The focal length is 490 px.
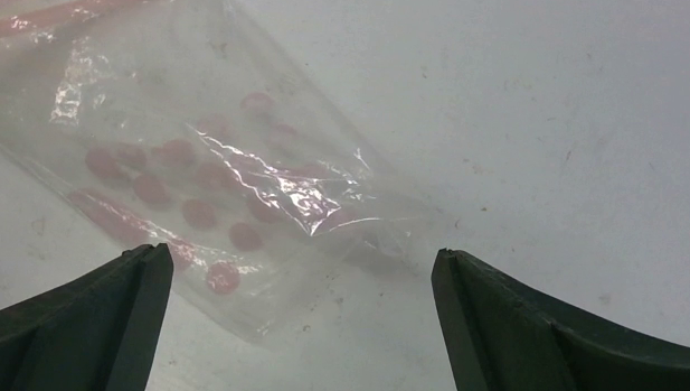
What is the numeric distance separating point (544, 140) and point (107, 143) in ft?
1.26

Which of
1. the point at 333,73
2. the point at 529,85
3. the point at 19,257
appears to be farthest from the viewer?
the point at 529,85

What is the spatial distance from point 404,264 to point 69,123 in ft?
0.99

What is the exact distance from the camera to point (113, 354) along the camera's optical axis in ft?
0.34

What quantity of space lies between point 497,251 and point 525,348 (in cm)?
35.4

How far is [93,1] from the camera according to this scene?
407mm

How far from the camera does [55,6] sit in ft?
1.31

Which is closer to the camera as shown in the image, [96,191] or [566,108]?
[96,191]

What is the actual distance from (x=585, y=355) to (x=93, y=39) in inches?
17.42

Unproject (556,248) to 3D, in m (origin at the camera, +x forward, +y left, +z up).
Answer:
(0.441, -0.185, -0.046)

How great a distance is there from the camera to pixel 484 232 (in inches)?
16.98

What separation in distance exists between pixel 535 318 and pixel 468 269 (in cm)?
3.3

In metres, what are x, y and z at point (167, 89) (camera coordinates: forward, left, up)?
(0.404, 0.152, 0.091)

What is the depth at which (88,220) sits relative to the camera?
0.37 m

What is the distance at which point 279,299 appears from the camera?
386 millimetres

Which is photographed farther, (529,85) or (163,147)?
(529,85)

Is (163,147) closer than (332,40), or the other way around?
(163,147)

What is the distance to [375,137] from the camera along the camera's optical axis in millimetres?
430

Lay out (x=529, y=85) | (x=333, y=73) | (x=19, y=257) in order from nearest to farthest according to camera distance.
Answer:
(x=19, y=257) < (x=333, y=73) < (x=529, y=85)

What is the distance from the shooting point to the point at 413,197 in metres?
0.42

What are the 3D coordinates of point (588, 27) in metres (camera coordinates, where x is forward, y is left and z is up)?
(0.498, -0.242, 0.167)

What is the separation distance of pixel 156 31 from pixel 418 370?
362 mm

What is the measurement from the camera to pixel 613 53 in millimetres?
496
